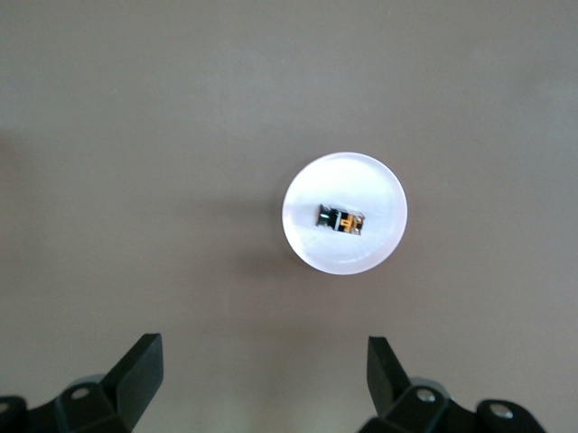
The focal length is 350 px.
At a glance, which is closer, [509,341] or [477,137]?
[477,137]

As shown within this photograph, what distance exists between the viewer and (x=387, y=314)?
574 mm

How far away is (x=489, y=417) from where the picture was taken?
0.308 ft

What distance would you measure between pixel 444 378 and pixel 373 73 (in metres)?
0.518

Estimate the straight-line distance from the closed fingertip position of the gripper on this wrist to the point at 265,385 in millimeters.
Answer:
492

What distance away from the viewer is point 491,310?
0.576 metres

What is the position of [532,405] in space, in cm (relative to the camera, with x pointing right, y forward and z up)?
(42.6, 61.3, -33.2)

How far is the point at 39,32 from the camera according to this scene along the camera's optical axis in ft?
1.569

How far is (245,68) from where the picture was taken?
49.2cm

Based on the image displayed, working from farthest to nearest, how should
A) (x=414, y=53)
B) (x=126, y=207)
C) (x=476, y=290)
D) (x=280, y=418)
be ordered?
(x=280, y=418)
(x=476, y=290)
(x=126, y=207)
(x=414, y=53)

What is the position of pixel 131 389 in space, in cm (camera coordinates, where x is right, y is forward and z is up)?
(-5.5, 12.0, -5.9)

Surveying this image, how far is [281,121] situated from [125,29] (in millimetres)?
249

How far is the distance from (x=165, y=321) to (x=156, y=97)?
13.79 inches

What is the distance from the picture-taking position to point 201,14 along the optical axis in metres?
0.477

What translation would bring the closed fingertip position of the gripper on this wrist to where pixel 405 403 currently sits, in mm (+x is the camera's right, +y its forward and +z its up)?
(44, -62, 5)

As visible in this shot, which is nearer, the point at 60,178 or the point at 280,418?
the point at 60,178

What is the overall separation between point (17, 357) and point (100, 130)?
41.0 centimetres

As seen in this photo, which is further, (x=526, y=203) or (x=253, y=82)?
(x=526, y=203)

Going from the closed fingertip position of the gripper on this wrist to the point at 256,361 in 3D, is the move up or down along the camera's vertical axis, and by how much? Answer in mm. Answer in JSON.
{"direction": "down", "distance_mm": 182}

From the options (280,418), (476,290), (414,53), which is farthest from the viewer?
(280,418)

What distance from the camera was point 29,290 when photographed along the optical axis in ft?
1.822

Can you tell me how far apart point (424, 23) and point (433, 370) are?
0.550m

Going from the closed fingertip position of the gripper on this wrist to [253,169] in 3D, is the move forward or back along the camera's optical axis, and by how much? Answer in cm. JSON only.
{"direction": "forward", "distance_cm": 35.8}

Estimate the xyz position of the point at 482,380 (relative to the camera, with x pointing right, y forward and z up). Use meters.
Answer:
(0.333, 0.602, -0.283)

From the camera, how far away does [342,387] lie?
60.1 cm

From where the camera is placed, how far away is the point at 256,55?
0.489m

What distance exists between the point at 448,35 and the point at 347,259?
35.4 cm
